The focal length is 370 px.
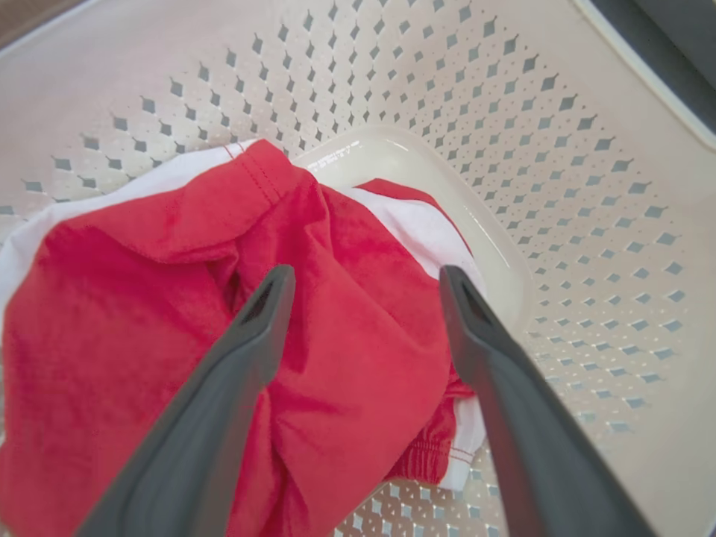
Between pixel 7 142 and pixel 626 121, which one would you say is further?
pixel 626 121

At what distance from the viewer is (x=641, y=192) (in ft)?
0.523

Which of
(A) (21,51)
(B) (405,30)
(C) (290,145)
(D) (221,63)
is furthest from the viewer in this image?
(C) (290,145)

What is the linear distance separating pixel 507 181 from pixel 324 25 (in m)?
0.129

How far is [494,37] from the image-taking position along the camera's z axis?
6.49 inches

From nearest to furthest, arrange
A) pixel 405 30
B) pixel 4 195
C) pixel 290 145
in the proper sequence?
pixel 4 195 < pixel 405 30 < pixel 290 145

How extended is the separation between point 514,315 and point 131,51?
221 mm

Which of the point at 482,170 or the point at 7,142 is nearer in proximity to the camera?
the point at 7,142

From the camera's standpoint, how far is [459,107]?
202 mm

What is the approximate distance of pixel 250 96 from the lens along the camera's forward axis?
163mm

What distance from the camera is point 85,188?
12.9 cm

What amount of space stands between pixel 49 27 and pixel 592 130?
203mm

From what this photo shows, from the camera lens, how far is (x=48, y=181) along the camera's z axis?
0.117 meters

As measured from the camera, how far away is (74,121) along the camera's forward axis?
0.111 metres

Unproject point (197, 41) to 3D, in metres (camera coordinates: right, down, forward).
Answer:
(-0.058, -0.082, 0.125)

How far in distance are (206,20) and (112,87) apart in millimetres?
40

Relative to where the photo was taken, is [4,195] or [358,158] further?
[358,158]

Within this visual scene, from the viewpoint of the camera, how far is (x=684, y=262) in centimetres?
15.0

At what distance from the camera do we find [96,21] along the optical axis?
95 mm

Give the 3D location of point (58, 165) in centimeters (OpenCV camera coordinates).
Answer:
(-10.0, -3.5, 11.6)

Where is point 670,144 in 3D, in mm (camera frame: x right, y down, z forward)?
(127, -51, 143)

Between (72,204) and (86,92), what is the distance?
0.043 m

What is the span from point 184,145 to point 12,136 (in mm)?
61
